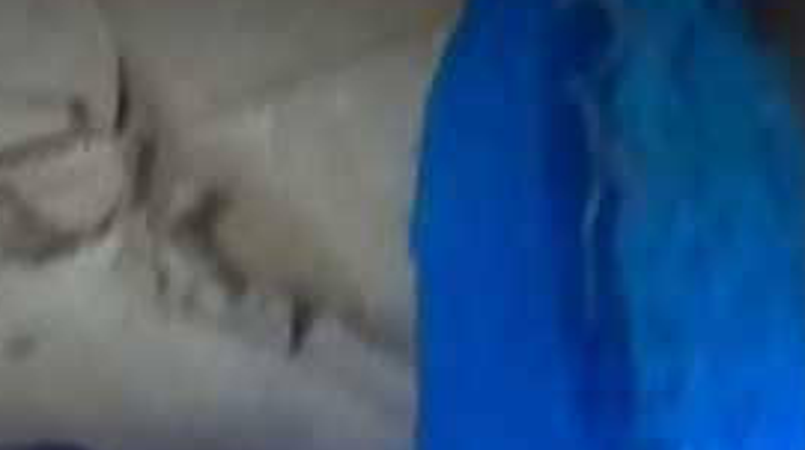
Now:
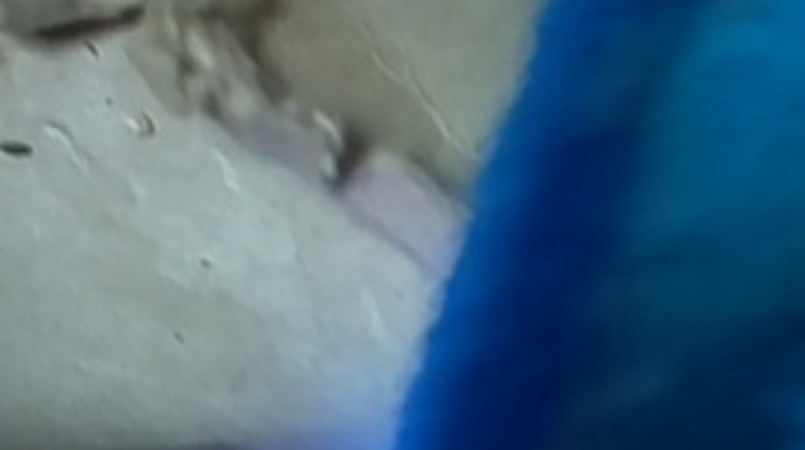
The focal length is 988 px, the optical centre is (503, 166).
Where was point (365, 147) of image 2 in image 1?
[309, 314]
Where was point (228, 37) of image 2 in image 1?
[191, 243]
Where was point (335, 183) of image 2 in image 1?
[291, 348]
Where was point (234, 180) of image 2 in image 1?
[205, 350]
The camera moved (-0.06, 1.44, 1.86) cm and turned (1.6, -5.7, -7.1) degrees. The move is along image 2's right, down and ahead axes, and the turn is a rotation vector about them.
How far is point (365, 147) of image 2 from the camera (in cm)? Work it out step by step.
Match in image 1: (309, 314)
Lens distortion: small
Corrected for the turn = (309, 314) rotated by (-1.6, 5.7, 7.1) degrees = (390, 321)
Shift in y = 321 - 147 = 174 px
Pixels from centre = 321 - 166 = 155 px
Depth = (focal length * move down - pixels from centre * move ahead) / shift = (988 * 1.44 - 155 * 1.86) / 174 = (1422.72 - 288.3) / 174 = 1134.42 / 174 = 6.5 cm
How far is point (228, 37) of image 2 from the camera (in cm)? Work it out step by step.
Match in image 1: (191, 243)
Lens distortion: small
Corrected for the turn = (191, 243) rotated by (-1.6, 5.7, 7.1) degrees = (287, 236)
Shift in y = 236 - 37 = 199 px
Pixels from centre = 236 - 166 = 70 px
Depth = (focal length * move down - pixels from centre * move ahead) / shift = (988 * 1.44 - 70 * 1.86) / 199 = (1422.72 - 130.2) / 199 = 1292.52 / 199 = 6.5 cm
